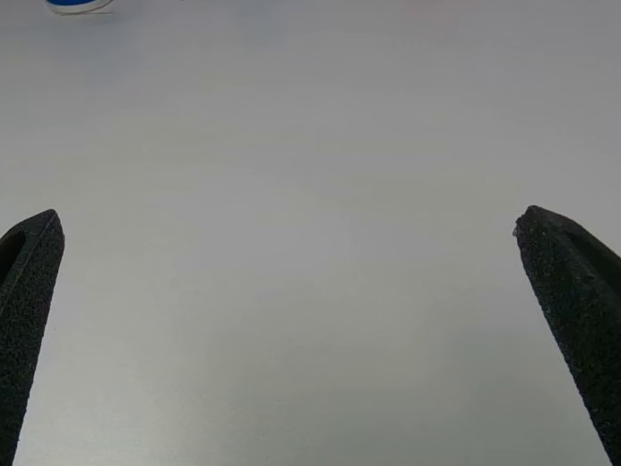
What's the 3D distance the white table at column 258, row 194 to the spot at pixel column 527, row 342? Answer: They're about 15.7 cm apart.
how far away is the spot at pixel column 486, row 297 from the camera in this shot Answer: I'd estimate 27.7 cm.
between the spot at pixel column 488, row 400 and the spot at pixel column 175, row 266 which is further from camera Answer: I think the spot at pixel column 175, row 266.
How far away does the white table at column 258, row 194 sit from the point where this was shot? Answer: Around 32.7 cm.
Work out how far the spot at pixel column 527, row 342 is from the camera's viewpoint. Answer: Roughly 25.9 cm.
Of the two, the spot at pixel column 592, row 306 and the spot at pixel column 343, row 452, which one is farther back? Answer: The spot at pixel column 343, row 452, it's more distant.
